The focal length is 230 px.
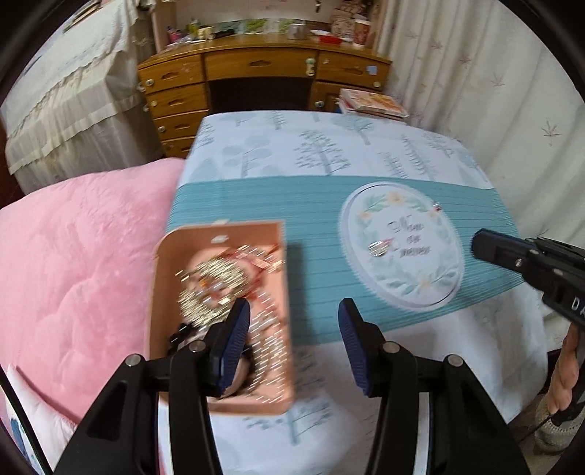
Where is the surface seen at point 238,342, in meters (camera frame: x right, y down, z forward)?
(-0.024, 0.043, 0.095)

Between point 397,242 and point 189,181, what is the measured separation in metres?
0.314

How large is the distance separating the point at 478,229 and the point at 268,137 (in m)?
0.422

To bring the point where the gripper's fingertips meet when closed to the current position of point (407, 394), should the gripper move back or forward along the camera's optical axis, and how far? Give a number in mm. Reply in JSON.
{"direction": "back", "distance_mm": 79}

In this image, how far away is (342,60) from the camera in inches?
28.16

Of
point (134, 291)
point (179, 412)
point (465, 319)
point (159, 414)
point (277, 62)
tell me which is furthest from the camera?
point (277, 62)

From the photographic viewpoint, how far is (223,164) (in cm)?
32.9

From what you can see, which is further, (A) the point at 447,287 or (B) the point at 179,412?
(A) the point at 447,287

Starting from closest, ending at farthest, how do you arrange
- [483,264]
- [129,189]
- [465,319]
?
[465,319]
[483,264]
[129,189]

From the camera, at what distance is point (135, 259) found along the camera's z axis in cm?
38.1

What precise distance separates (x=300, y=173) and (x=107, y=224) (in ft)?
1.523

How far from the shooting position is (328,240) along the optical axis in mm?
273

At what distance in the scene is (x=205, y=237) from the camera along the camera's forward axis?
23.1 cm

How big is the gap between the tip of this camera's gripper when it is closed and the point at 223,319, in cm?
9.9

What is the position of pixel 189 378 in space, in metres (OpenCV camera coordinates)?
(-0.034, 0.043, 0.060)

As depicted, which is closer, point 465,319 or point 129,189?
point 465,319

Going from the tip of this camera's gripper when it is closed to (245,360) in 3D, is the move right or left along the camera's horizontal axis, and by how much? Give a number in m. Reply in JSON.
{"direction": "left", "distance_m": 0.043}

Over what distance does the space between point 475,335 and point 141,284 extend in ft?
1.870

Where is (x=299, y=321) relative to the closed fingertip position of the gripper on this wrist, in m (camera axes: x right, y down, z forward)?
(0.008, 0.041, 0.093)

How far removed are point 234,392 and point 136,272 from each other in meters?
0.331

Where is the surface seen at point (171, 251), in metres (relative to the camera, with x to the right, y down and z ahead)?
(-0.129, 0.004, 0.219)

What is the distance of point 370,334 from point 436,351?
0.206 m

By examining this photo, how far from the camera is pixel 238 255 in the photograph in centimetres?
25.2

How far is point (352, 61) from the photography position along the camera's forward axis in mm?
717

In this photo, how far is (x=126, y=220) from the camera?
1.359 feet

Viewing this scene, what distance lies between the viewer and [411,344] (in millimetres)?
213

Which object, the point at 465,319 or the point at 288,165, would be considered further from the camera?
the point at 288,165
